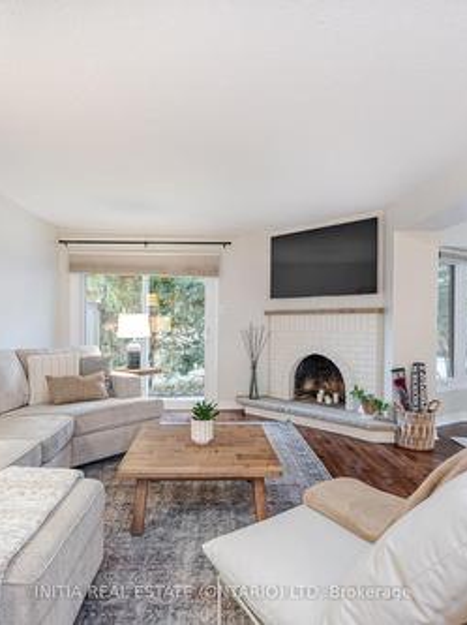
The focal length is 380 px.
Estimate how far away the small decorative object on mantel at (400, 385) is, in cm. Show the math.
Opposite edges: (399, 367), (404, 408)
True size: about 39.8 cm
Size in the image = sqrt((404 - 399)^2 + (408 - 367)^2) = 41 px
Distance = focal length * true size / size in the image = 380 * 39.8 / 41 = 368.9 cm
